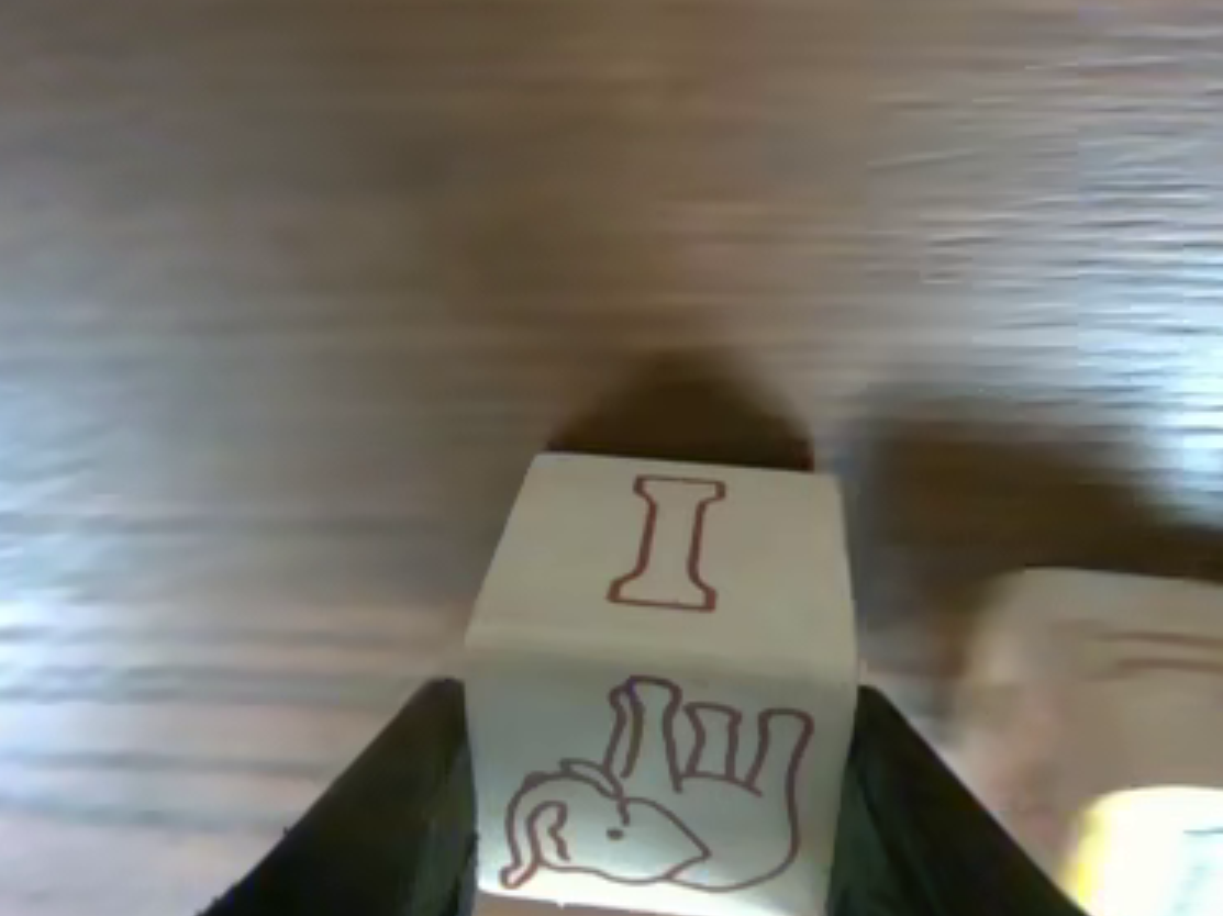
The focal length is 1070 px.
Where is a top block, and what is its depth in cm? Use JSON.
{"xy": [660, 640], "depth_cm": 8.3}
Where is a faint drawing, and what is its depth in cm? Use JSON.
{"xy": [674, 812], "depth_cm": 8.4}
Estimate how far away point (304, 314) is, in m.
0.10
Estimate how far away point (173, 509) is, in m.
0.11
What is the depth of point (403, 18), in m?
0.09
